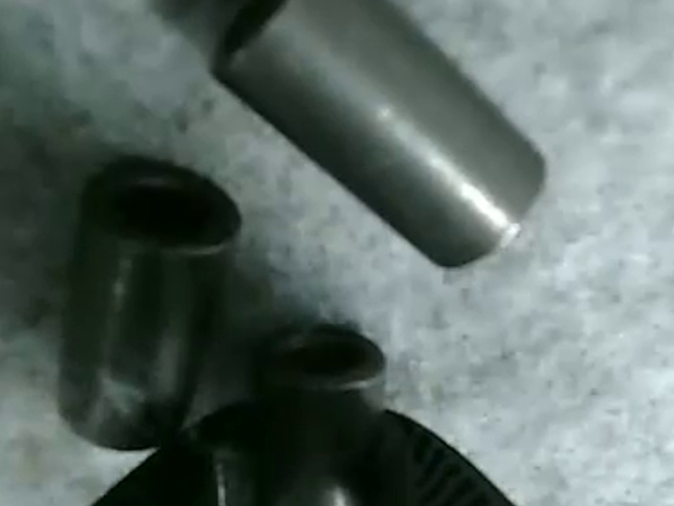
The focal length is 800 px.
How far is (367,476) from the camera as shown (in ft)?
0.35

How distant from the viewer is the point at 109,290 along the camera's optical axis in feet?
0.30

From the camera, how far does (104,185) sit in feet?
0.31

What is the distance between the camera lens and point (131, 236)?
0.09 meters

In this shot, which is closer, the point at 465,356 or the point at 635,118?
the point at 635,118

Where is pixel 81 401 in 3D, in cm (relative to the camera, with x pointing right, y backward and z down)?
(-3.1, -9.9, 1.8)

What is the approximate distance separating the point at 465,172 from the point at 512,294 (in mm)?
31

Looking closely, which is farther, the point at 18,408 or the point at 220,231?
the point at 18,408

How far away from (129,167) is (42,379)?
0.130 ft

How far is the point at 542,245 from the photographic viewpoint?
10.5 centimetres

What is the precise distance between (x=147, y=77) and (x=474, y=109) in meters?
0.04

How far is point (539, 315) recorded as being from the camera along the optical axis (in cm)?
11.1

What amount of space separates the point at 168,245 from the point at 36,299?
32 mm

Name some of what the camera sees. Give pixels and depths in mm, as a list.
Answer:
- sleeve (319,362): 109 mm

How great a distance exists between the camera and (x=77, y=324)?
0.10 meters

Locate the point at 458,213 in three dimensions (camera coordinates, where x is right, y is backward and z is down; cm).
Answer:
(1.3, -8.5, -0.4)

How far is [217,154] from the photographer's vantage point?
99 mm
